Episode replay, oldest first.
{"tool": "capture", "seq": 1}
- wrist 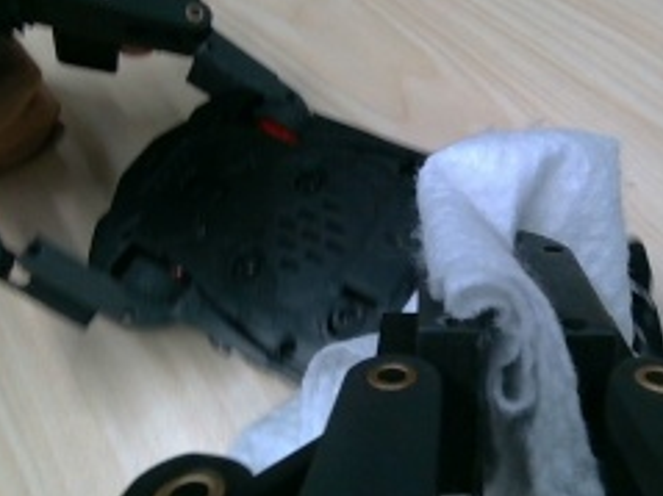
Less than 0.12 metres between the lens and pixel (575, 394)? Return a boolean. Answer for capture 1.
True
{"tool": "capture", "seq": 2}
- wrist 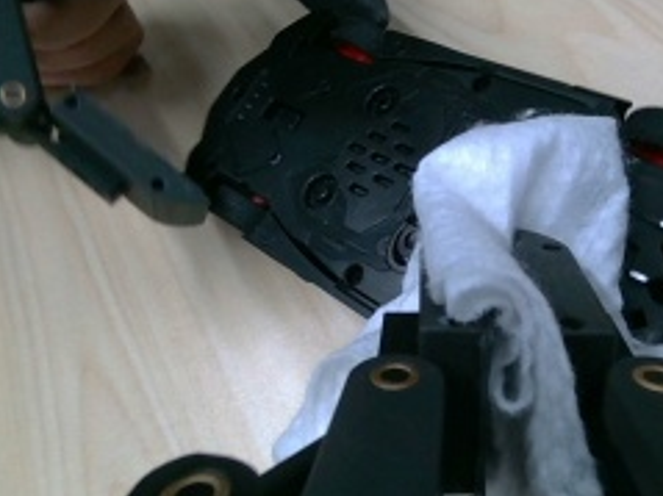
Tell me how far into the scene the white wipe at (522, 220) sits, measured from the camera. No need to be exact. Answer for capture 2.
0.09 metres.
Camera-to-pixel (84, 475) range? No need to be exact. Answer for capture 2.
0.17 metres.
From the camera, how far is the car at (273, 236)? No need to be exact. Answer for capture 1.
0.16 metres.
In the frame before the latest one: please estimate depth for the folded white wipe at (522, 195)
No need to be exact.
0.09 metres.
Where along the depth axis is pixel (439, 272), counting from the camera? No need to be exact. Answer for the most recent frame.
0.08 metres.
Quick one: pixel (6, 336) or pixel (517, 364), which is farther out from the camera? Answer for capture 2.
Pixel (6, 336).
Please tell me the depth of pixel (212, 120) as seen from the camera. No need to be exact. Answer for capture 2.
0.18 metres.
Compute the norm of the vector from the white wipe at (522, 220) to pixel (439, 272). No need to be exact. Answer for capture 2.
0.02 metres.
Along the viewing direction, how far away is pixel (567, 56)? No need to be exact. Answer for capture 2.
0.18 metres.
